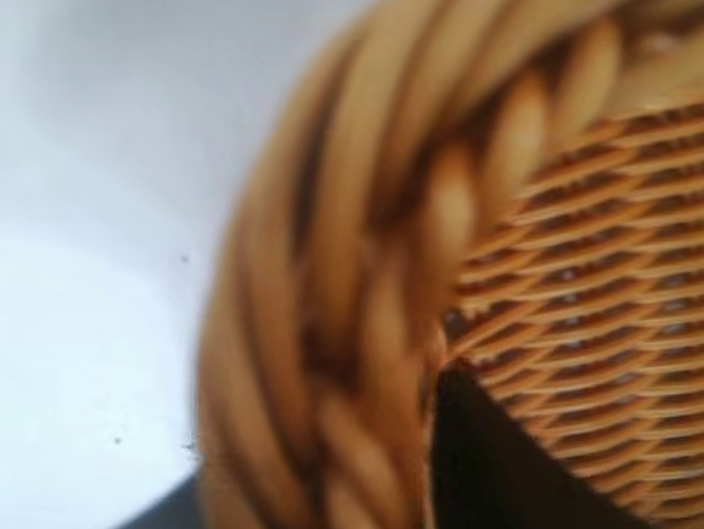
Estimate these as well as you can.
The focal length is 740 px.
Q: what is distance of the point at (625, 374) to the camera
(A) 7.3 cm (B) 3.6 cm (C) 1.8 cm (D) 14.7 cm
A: D
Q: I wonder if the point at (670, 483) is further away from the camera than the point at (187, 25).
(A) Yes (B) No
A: A
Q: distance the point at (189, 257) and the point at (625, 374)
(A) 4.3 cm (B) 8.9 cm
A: B
